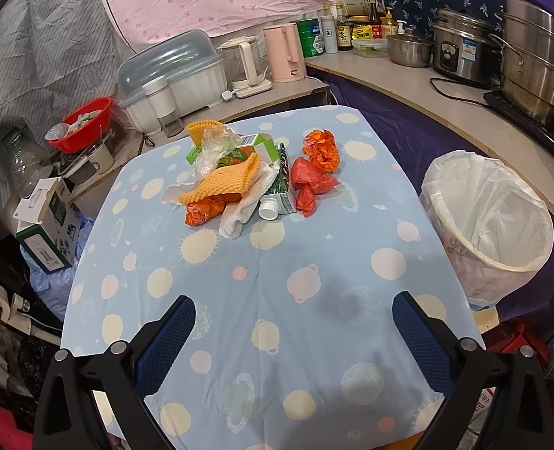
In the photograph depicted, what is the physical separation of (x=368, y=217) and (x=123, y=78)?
89.6cm

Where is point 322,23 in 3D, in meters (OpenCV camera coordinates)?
(0.182, -0.875, 0.765)

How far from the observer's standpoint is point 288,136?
49.1 centimetres

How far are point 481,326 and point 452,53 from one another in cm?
79.7

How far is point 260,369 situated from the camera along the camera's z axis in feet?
0.76

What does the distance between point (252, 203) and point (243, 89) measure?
65.9 cm

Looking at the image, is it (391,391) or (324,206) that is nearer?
(391,391)

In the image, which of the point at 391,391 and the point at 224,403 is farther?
the point at 224,403

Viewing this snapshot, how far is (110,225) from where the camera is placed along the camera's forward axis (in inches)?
17.43

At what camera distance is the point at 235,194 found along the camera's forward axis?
1.185ft

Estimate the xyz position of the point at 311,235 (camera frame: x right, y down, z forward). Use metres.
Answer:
(0.047, 0.014, 0.330)

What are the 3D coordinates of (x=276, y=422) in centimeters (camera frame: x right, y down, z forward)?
(-0.5, 20.6, 19.0)

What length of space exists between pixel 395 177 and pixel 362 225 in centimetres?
12.6

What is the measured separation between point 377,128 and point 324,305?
71.2cm

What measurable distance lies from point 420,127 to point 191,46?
807mm

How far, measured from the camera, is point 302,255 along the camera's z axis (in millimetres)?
314

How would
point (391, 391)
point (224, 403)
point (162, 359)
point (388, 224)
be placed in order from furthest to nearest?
point (388, 224)
point (224, 403)
point (391, 391)
point (162, 359)

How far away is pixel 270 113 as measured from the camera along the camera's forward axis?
0.76 metres

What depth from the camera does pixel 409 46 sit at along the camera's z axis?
589 mm

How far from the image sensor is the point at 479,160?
0.32 metres

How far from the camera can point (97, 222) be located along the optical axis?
0.47 metres

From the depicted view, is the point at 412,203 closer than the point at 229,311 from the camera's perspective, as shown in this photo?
No

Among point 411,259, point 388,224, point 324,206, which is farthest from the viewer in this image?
point 324,206
